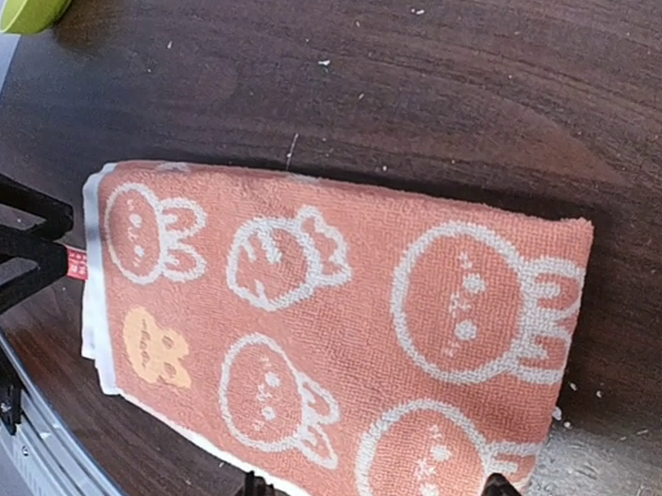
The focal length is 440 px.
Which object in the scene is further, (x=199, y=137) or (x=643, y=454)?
(x=199, y=137)

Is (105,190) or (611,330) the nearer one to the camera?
(611,330)

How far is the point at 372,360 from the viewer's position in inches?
5.66

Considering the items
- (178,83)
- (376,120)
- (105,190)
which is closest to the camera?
(376,120)

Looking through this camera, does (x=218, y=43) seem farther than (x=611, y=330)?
Yes

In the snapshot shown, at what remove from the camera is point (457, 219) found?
130 millimetres

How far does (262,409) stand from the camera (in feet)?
0.555

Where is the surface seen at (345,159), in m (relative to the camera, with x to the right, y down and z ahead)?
(0.006, -0.036, 0.177)

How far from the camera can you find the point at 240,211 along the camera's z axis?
17.2cm

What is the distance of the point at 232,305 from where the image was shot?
176 millimetres

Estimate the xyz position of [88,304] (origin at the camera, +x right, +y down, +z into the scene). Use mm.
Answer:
(-143, 32, 230)

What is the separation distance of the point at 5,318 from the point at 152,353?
28.0 cm

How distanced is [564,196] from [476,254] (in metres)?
0.042

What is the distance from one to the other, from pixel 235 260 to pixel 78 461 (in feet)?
0.815

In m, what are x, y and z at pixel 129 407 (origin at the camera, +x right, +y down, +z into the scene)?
(-0.127, 0.097, 0.240)

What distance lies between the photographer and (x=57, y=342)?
0.291 metres

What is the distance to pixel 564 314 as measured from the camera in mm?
114

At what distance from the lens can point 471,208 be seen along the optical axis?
130 millimetres

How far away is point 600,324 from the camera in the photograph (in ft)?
0.413

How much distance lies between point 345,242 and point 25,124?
1.296 ft

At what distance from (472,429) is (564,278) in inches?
2.15

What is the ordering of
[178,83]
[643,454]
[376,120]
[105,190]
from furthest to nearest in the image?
[178,83] → [105,190] → [376,120] → [643,454]

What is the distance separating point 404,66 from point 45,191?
308 millimetres
